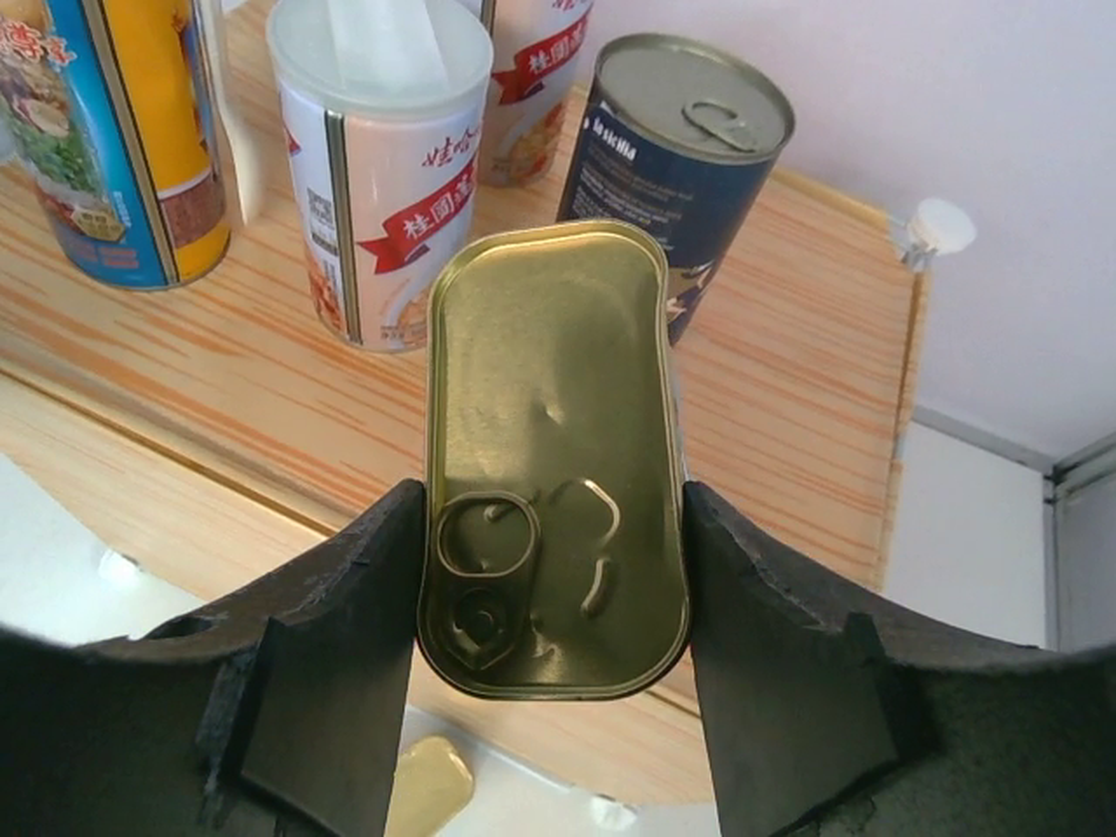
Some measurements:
Which side of the white-lidded can at (381, 161) is the dark can at (687, 129) not on, left or right?
A: right
B: left
B
If the camera image is displayed rotated a half-turn, which side, left or right, would the dark can at (687, 129) be on relative to the white-lidded can at (381, 161)?
A: right
B: left
B
